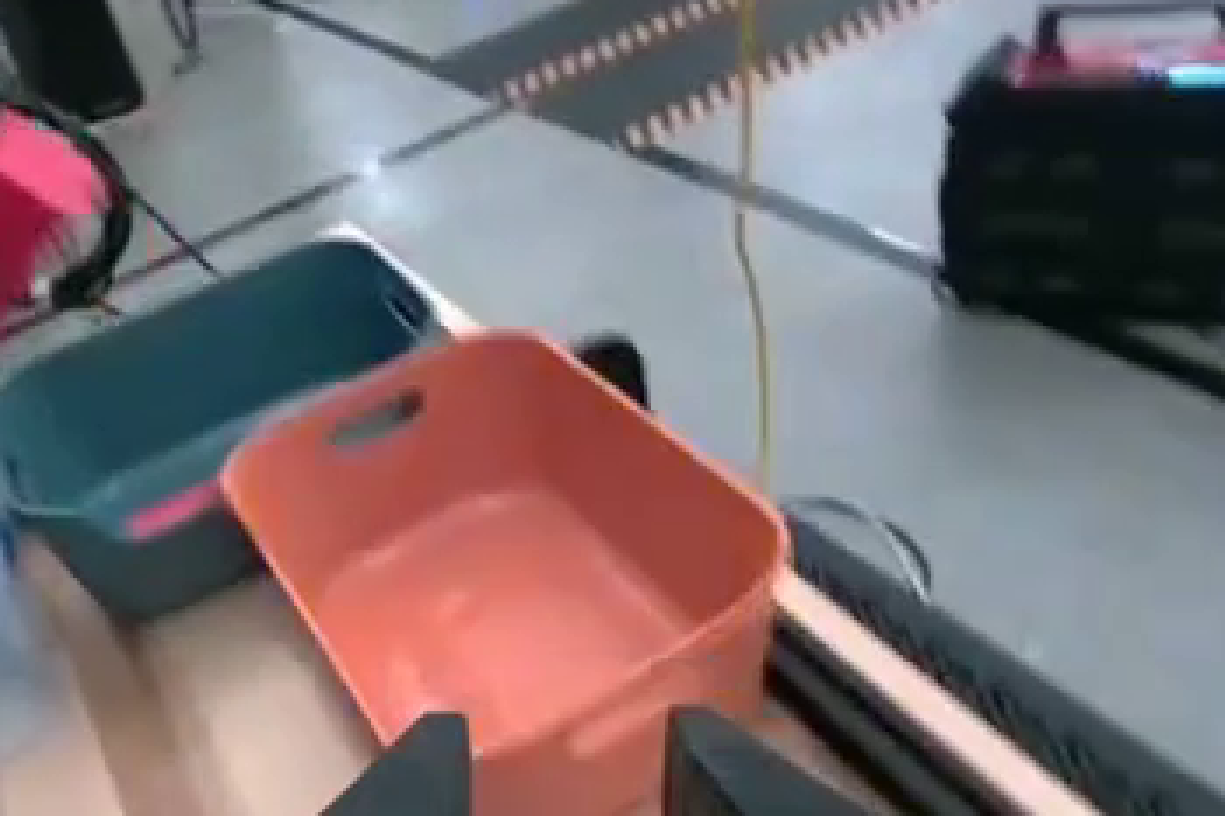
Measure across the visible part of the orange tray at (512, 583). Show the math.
Actual span ≈ 16.4 cm
Opposite edges: (348, 682), (697, 454)
Span in pixels = √((697 - 348)² + (682 - 454)²) = 417 px
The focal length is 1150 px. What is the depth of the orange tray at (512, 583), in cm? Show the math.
Depth = focal length × actual span / span in pixels = 1150 × 16.4 / 417 = 45.2 cm
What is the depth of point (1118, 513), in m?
1.58
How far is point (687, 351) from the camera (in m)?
2.09
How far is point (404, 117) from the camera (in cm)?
317.2
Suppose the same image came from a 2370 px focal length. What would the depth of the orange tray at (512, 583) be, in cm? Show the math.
Depth = focal length × actual span / span in pixels = 2370 × 16.4 / 417 = 93.2 cm
